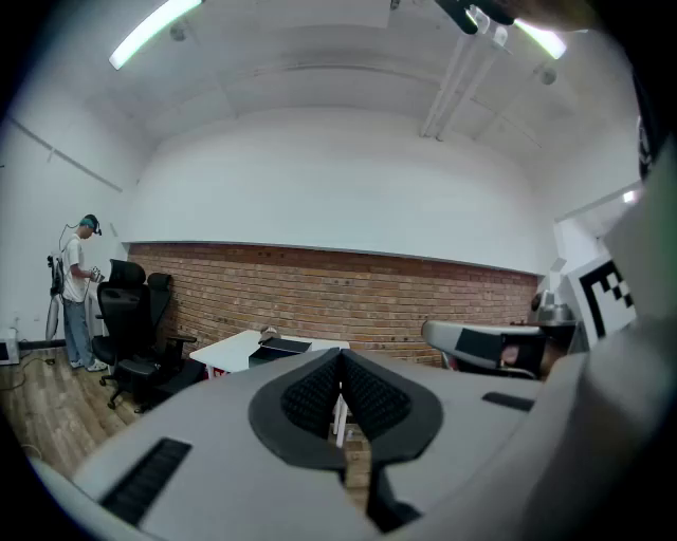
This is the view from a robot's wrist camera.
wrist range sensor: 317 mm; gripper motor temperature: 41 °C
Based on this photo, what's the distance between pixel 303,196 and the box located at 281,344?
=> 3.6 ft
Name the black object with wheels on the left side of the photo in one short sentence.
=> It is a black office chair.
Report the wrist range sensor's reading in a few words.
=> 317 mm
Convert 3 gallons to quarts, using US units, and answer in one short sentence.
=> Three US gallons is 12 quarts.
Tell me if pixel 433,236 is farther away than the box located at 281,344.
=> yes
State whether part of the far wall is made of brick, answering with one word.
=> Yes
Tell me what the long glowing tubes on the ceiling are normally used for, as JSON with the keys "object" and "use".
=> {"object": "ceiling light", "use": "lighting up a room"}
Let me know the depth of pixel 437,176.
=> 4.1 ft
